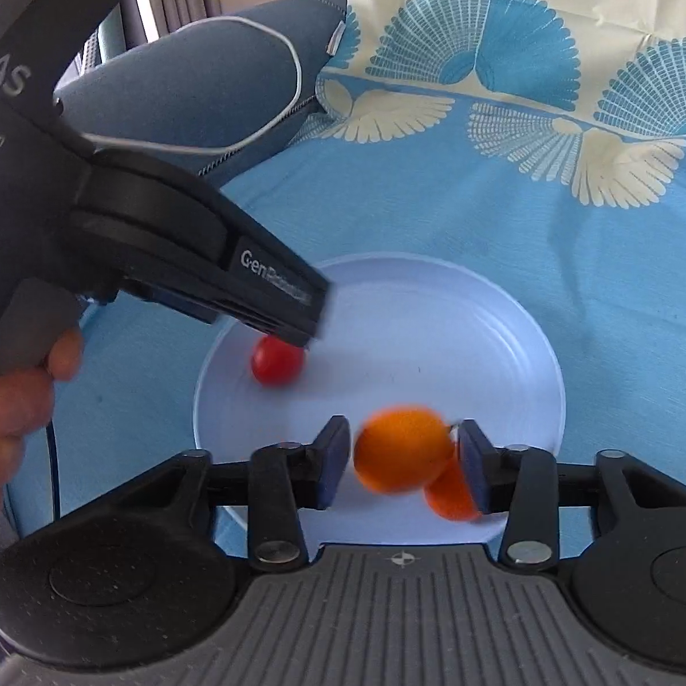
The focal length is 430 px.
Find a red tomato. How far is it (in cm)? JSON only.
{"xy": [276, 363], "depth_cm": 22.3}
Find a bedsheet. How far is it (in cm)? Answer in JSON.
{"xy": [633, 133], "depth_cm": 39.9}
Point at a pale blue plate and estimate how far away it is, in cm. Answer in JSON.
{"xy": [413, 329], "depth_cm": 25.8}
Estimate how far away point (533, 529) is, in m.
0.06
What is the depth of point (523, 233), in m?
0.32
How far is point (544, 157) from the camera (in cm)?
37.9
